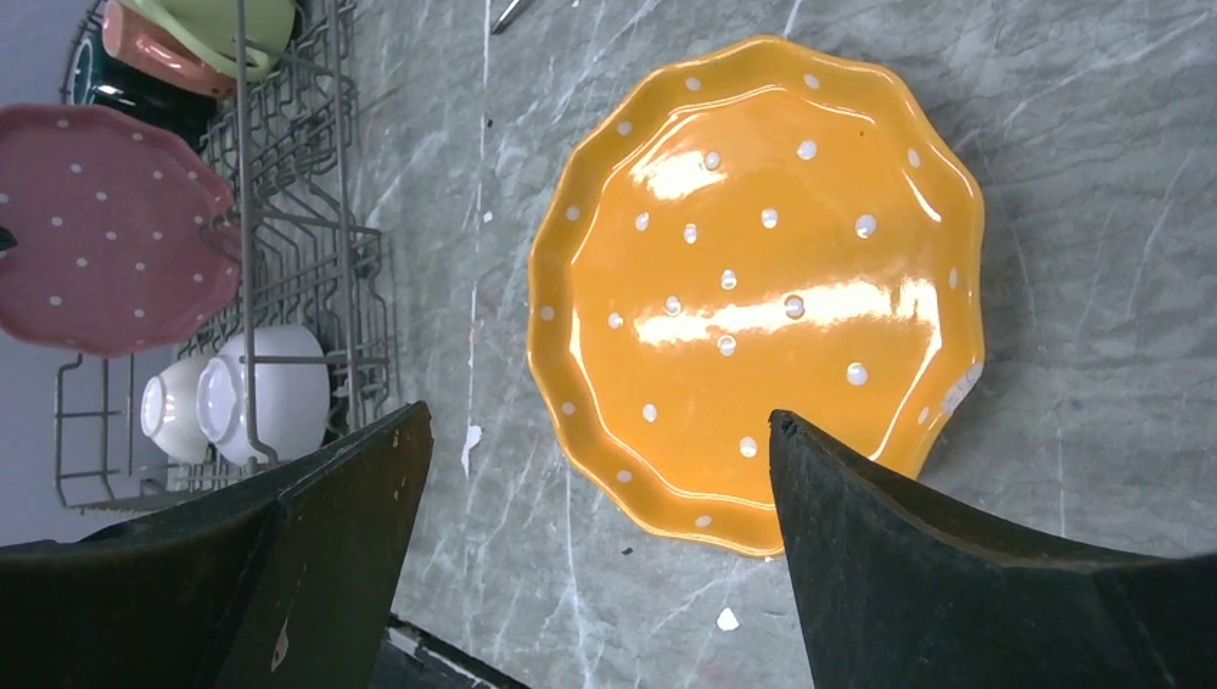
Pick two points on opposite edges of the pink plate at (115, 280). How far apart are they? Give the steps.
Physical span ≈ 19.5 cm
Opposite edges: (119, 114), (119, 355)
Span in pixels = 355 - 114 = 241 px
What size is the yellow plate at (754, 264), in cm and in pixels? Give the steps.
Physical span ≈ 19.2 cm
Opposite edges: (754, 38), (754, 554)
Span in pixels = 554 - 38 = 516 px
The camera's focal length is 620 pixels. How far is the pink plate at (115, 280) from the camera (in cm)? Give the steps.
Depth = focal length × physical span / span in pixels = 620 × 19.5 / 241 = 50.2 cm
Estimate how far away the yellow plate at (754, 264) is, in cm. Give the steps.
Depth = focal length × physical span / span in pixels = 620 × 19.2 / 516 = 23.1 cm
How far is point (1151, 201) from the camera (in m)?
0.181
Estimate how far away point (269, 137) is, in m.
0.527
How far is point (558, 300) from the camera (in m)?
0.301
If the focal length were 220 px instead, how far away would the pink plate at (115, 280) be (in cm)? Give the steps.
Depth = focal length × physical span / span in pixels = 220 × 19.5 / 241 = 17.8 cm
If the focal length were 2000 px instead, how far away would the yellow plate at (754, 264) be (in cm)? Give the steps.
Depth = focal length × physical span / span in pixels = 2000 × 19.2 / 516 = 74.4 cm
